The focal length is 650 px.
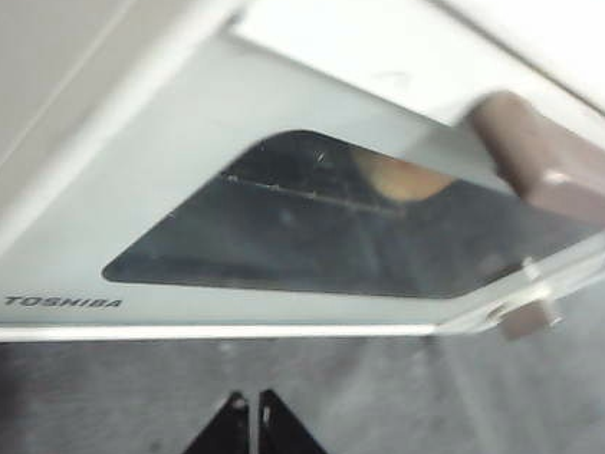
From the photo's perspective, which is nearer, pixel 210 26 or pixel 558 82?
pixel 210 26

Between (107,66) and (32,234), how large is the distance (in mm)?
60

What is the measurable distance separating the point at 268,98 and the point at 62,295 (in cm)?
10.6

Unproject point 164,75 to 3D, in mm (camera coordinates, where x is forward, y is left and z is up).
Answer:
(119, 25, 28)

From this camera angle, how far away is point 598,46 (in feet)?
0.552

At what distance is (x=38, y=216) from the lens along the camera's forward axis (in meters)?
0.151

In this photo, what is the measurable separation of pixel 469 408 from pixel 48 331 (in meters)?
0.328

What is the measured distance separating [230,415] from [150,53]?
64 millimetres

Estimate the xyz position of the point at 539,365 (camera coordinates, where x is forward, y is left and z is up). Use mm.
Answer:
(581, -205, -121)

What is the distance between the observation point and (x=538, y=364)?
581mm

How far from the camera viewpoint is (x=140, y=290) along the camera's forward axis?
219 mm

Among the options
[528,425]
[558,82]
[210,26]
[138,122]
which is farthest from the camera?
[528,425]

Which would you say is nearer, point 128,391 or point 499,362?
point 128,391

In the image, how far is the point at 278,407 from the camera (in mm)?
107

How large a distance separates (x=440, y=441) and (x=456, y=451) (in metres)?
0.015

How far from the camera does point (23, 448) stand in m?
0.229

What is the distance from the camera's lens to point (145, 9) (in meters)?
0.113

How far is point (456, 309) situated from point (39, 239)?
0.274 m

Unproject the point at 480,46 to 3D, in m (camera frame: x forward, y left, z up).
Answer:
(0.140, -0.036, 0.037)

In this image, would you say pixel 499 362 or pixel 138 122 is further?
pixel 499 362

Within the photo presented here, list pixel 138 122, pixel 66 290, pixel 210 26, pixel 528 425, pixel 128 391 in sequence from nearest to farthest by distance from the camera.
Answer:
pixel 210 26 → pixel 138 122 → pixel 66 290 → pixel 128 391 → pixel 528 425

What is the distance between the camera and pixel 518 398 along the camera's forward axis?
0.521m

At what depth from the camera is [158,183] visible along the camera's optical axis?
0.156 m
